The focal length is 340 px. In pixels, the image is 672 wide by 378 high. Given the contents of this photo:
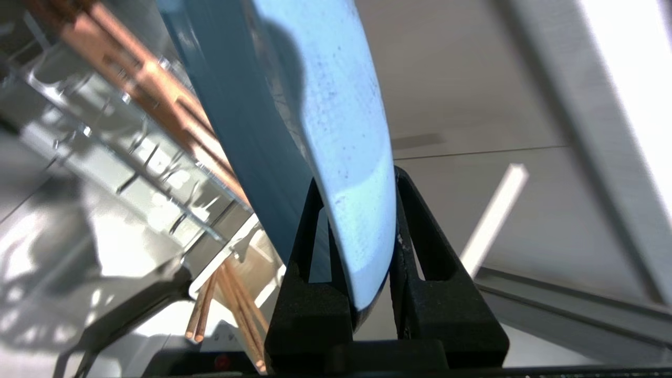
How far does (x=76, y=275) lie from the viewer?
804 millimetres

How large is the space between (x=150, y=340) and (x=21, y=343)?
1.211 feet

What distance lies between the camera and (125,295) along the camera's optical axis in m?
0.849

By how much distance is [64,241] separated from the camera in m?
0.794

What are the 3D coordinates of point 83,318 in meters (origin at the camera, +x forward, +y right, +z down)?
(0.809, -0.594, 0.298)

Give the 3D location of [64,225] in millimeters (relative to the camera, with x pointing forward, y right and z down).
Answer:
(794, -628, 74)

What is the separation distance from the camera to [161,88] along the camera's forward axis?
1.184 ft

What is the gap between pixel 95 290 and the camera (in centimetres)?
82.0

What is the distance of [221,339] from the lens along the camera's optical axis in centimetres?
68.0

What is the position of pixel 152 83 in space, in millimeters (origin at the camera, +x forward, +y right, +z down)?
(360, -191, -116)

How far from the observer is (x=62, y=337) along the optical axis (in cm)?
79.1

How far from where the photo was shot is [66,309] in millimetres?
795

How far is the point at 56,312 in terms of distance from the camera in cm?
78.6
